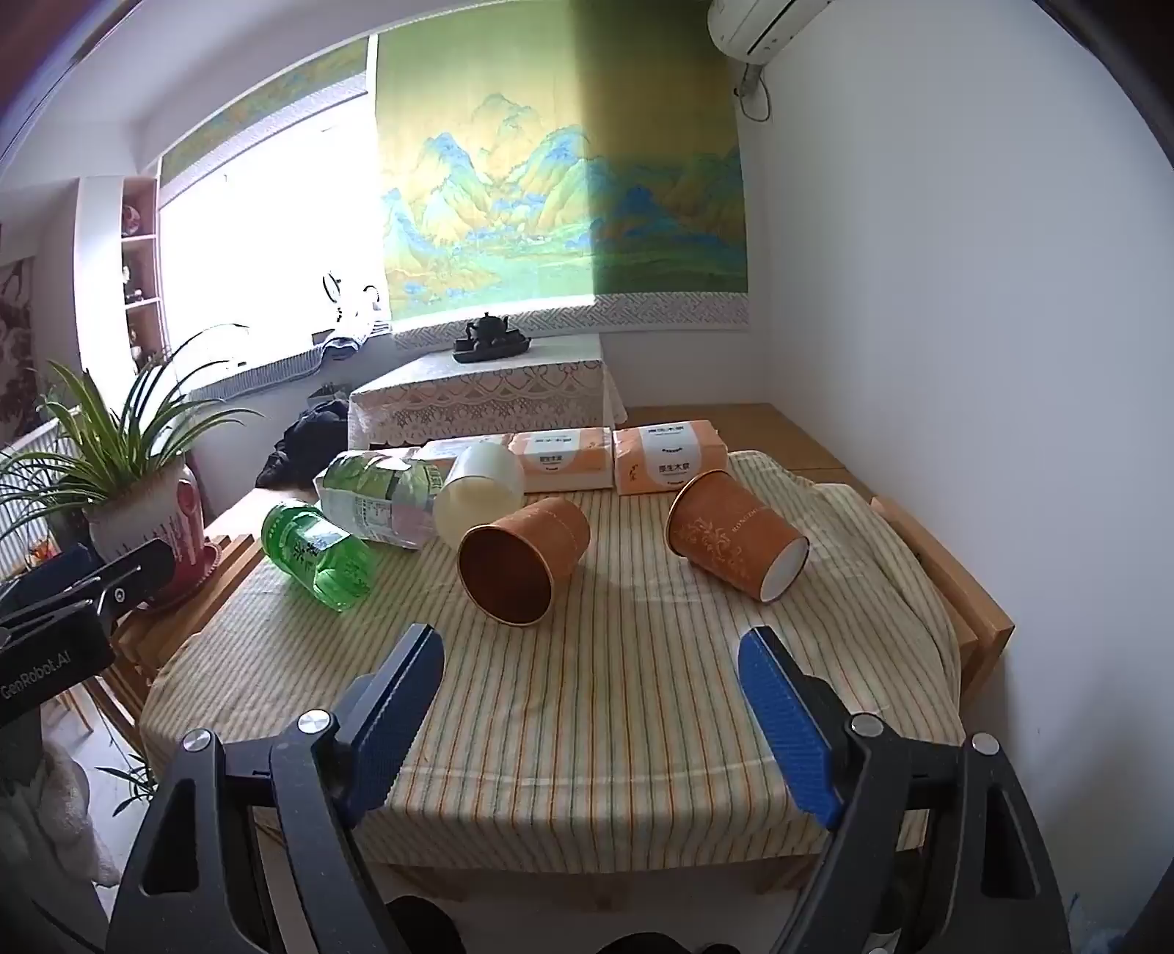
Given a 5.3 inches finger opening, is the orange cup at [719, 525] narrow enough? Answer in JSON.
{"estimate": true}
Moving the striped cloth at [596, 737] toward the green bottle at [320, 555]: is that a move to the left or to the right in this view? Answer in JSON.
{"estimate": "left"}
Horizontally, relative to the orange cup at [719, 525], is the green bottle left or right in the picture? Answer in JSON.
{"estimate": "left"}
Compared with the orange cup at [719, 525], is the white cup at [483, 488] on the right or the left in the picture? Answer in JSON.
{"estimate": "left"}
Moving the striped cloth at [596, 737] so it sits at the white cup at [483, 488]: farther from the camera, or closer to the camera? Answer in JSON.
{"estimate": "farther"}
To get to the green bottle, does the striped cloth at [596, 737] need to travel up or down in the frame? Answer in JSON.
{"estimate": "up"}
